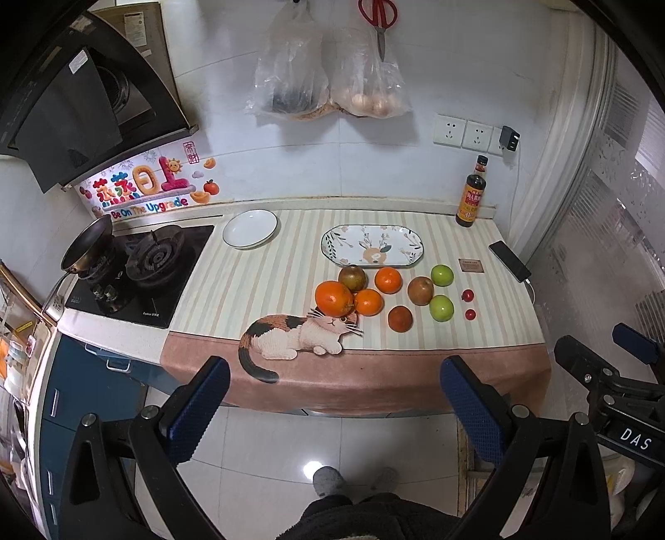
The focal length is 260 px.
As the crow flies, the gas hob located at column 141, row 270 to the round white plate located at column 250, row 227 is 16.0 inches.
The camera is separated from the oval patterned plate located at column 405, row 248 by 27.1 inches.
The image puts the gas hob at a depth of 26.1 inches.
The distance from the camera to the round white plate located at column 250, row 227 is 30.3 inches.
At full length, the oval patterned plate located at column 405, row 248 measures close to 11.1 inches.
